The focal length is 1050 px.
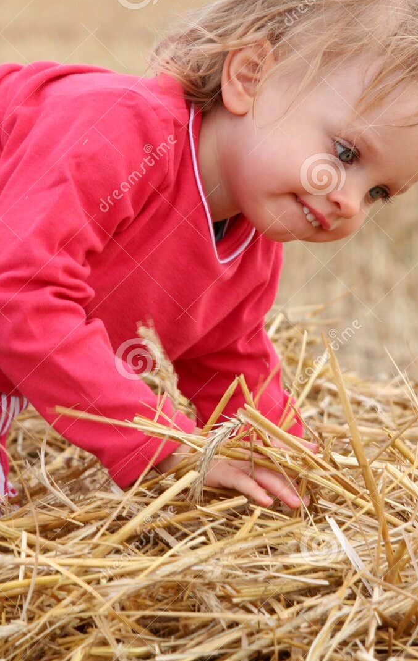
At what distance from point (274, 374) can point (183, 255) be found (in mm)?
288

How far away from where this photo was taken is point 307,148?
1.47 m

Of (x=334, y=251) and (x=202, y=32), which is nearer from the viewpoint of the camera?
(x=202, y=32)

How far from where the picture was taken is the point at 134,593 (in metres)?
1.24

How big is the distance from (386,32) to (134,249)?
50 cm

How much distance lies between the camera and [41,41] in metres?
6.98

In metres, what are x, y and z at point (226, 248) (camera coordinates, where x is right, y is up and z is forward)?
(0.03, 0.14, 1.73)

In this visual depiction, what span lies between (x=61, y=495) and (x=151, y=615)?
254 millimetres

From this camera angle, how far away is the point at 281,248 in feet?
6.22

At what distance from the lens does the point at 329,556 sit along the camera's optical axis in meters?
1.27

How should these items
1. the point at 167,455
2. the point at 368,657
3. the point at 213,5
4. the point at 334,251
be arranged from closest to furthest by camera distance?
the point at 368,657, the point at 167,455, the point at 213,5, the point at 334,251

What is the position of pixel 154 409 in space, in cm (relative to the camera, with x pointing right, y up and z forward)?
(-7, -11, 140)

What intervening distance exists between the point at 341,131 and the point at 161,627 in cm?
70

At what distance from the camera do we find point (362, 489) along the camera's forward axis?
55.7 inches

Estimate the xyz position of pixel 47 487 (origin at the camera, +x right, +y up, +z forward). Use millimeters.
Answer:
(-236, -229, 1545)

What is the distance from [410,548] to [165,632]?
310mm

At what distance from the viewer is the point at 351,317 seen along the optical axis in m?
3.44

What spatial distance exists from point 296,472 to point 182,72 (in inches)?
26.3

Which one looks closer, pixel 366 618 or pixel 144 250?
pixel 366 618

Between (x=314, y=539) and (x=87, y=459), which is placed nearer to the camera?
(x=314, y=539)

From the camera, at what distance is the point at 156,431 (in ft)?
4.47

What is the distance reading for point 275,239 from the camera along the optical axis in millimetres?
1647

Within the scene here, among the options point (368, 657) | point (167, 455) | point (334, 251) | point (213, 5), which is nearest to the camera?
point (368, 657)
